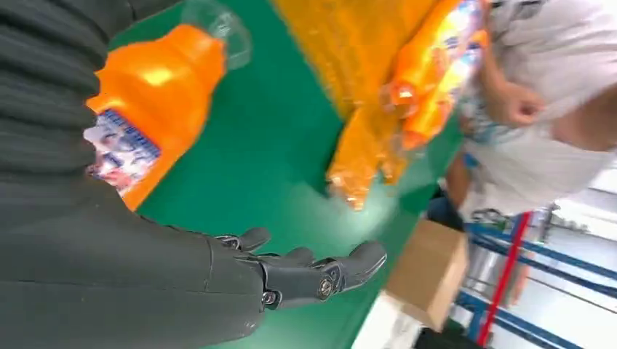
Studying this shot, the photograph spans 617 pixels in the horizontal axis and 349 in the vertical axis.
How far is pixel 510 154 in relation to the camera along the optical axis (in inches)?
29.51

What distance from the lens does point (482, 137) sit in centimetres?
79.2

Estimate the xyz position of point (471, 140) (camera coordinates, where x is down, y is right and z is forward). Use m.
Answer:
(-0.097, 0.433, 0.832)

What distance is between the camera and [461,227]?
2.673 feet

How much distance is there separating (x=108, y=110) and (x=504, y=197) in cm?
89.3

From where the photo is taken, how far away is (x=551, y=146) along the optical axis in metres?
0.69

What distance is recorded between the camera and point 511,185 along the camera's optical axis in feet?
2.59

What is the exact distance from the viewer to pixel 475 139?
0.82 m

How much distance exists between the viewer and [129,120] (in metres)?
0.20

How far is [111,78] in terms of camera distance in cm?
19.6

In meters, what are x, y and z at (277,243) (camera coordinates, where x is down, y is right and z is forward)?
(0.095, -0.044, 0.444)

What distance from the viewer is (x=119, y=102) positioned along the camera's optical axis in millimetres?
200

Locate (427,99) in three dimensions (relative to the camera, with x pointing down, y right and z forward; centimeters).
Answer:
(-13.8, 21.3, 56.2)
